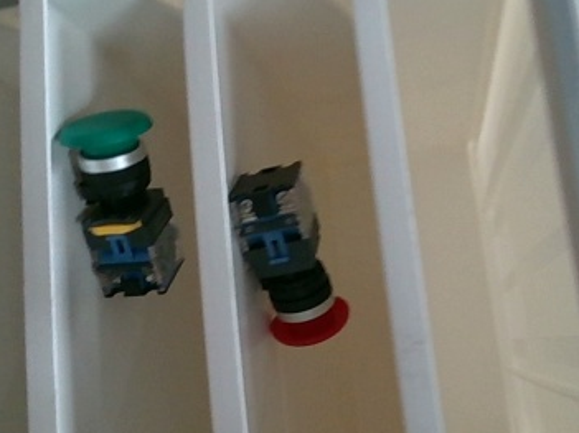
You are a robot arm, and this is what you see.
| the green-capped button length estimate (centimetres) | 3.6 |
